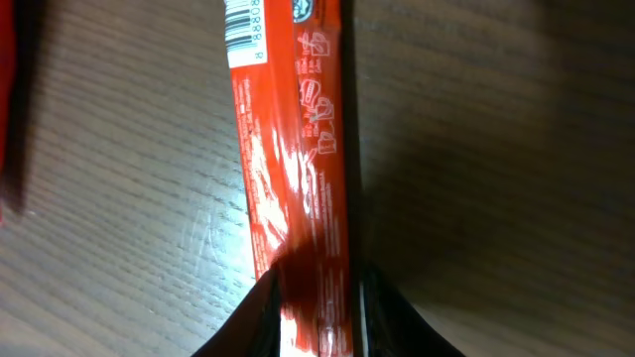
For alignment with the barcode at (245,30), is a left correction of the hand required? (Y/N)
Y

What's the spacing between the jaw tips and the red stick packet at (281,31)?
0.073 metres

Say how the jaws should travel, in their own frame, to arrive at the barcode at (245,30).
0.018 metres left, 0.071 metres up, 0.019 metres forward

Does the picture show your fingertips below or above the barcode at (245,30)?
below

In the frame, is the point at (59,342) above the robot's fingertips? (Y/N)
N

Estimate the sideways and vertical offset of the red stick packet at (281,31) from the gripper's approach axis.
0.008 metres left, 0.071 metres up

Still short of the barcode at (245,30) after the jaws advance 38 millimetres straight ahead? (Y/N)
N

